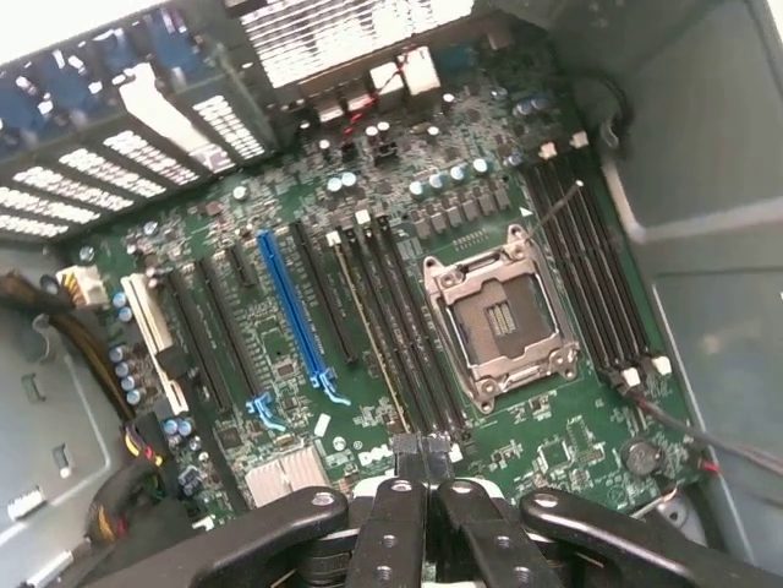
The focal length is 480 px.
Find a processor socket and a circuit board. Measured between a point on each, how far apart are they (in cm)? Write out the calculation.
Processor socket: at (502, 319), depth ≈ 29.7 cm
Circuit board: at (447, 196), depth ≈ 29.6 cm
Difference in the image plane ≈ 8.2 cm
Depth difference = 29.7 - 29.6 = 0.1 cm
Straight-line distance = sqrt(difference in the image plane^2 + depth difference^2) = sqrt(8.2^2 + 0.1^2) = 8.2 cm
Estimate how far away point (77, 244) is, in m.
0.291
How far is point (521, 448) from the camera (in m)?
0.301
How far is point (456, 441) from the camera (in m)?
0.290
